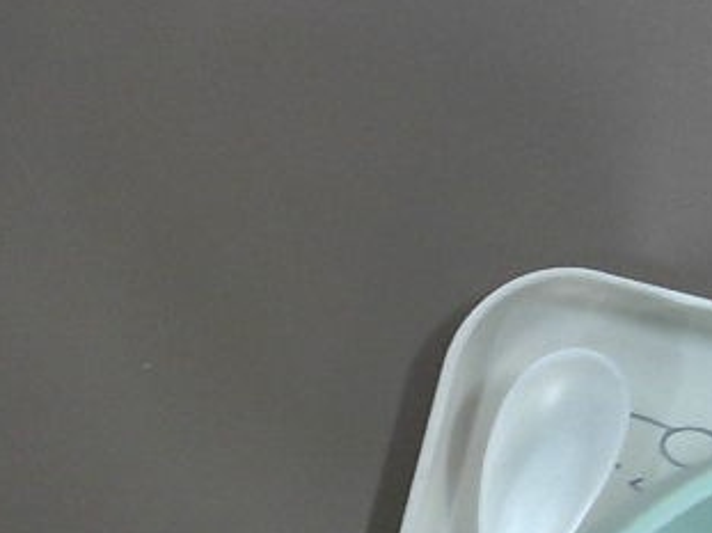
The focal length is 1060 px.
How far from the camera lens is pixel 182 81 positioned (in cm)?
29.3

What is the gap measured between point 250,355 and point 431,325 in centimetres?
5.1

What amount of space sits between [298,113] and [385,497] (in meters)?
0.110

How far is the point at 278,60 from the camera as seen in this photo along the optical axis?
29.5 centimetres

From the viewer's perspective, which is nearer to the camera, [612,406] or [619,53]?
[612,406]

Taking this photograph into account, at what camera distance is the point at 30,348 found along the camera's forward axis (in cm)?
29.0

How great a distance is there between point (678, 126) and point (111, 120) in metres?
0.159

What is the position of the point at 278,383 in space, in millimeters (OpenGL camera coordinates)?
(-22, -33, -296)

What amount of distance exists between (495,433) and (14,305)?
5.29 inches

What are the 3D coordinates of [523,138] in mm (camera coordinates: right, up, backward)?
(47, 36, -301)

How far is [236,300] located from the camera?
295mm

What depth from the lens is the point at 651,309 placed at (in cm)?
29.9

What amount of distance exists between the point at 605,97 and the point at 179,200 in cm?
12.3

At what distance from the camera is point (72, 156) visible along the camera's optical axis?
29.1cm

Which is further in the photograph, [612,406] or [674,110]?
[674,110]

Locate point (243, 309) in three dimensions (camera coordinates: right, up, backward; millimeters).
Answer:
(-31, -12, -295)

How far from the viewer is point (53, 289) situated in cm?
29.1

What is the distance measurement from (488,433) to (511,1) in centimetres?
12.1

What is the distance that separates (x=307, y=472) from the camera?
0.975ft

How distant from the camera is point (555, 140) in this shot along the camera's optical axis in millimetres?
302
